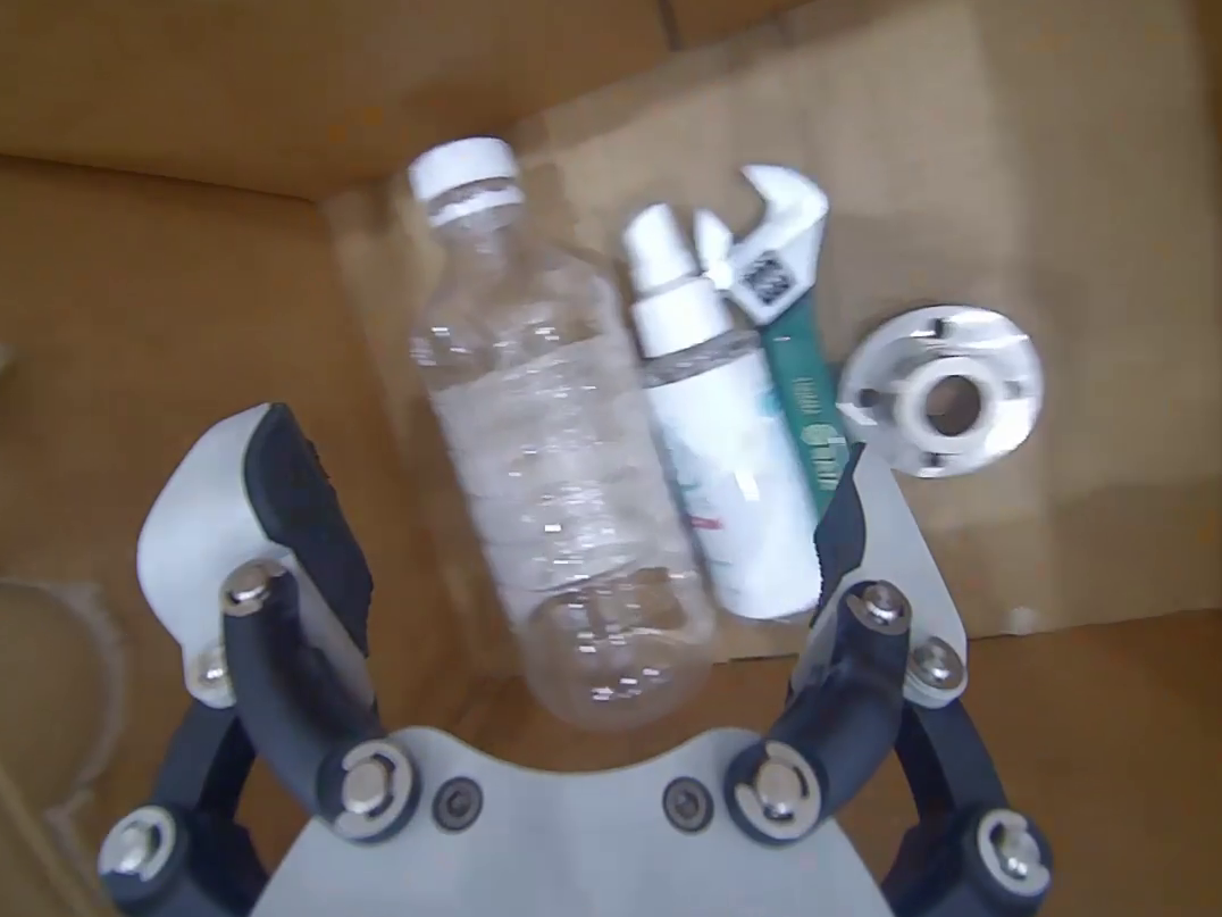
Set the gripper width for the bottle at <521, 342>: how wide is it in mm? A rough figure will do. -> 63
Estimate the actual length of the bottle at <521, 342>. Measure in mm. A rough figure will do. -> 184
